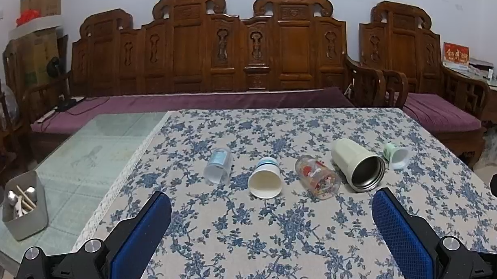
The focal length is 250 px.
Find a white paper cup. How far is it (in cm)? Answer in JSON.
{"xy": [264, 182], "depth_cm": 50.9}
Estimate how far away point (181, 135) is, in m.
0.777
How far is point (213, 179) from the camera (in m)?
0.561
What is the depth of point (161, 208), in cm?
10.2
